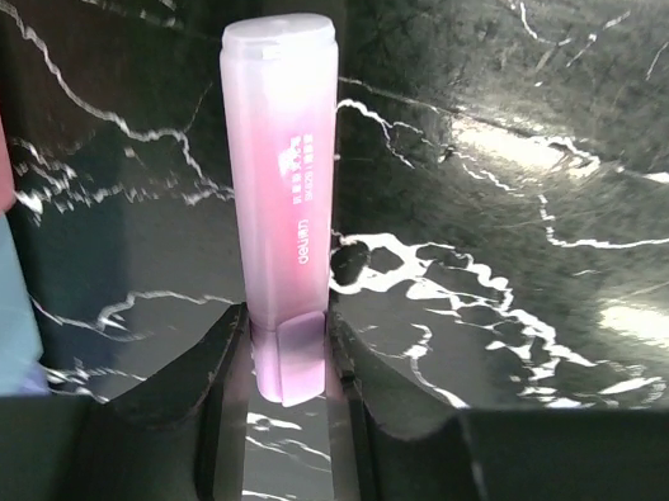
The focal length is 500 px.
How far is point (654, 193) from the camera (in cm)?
12.3
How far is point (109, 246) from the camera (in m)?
0.158
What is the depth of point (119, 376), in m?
0.200
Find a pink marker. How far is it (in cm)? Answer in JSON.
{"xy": [277, 60], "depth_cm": 9.2}
